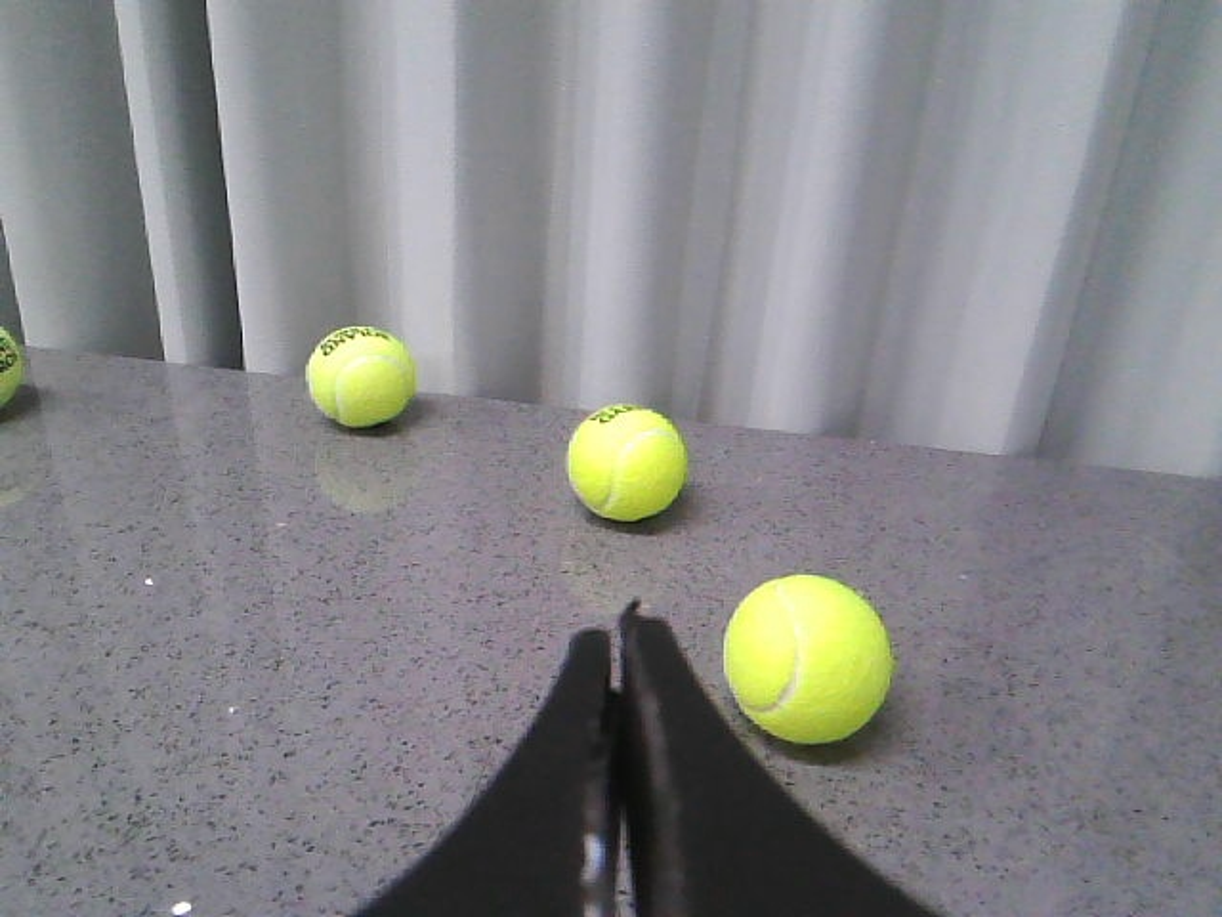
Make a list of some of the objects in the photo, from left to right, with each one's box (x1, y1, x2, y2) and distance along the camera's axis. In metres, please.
1. yellow-green tennis ball: [306, 327, 416, 428], 0.584 m
2. yellow-green tennis ball: [567, 405, 687, 522], 0.502 m
3. yellow-green tennis ball: [724, 575, 894, 743], 0.354 m

